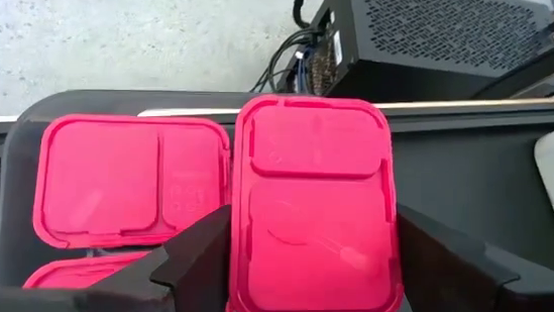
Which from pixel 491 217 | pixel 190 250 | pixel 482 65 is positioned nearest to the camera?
pixel 190 250

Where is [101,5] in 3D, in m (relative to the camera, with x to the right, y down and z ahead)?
(-0.592, -0.506, 1.105)

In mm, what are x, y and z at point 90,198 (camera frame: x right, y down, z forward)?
(-62, 14, 108)

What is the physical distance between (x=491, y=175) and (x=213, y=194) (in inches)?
10.43

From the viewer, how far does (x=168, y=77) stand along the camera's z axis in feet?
3.598

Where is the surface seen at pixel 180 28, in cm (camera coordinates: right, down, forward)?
(-34.3, -45.0, 116.4)

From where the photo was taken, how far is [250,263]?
8.6 centimetres

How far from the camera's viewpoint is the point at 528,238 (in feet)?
0.895

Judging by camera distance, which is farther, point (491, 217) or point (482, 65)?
point (482, 65)

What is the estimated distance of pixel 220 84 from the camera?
1146 millimetres

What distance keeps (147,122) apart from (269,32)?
1.237 metres

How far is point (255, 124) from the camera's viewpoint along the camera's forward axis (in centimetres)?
9.6

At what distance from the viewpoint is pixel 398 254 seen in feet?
0.298

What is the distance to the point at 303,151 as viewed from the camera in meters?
0.095

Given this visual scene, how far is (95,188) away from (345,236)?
83 millimetres

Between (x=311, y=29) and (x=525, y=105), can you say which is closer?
(x=525, y=105)

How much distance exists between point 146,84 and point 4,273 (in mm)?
1061

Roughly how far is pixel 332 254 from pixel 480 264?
0.118 ft

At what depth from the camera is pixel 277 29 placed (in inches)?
50.53

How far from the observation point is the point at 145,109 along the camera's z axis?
125 mm

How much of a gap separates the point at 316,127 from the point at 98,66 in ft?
3.739

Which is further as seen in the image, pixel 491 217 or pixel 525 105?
pixel 525 105

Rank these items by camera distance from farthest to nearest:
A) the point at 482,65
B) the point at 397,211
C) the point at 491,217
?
the point at 482,65 > the point at 491,217 > the point at 397,211
